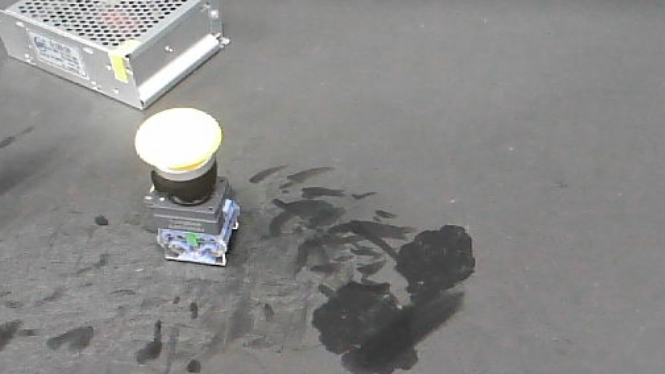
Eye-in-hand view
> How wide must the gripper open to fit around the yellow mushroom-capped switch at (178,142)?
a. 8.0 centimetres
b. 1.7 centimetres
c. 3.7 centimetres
c
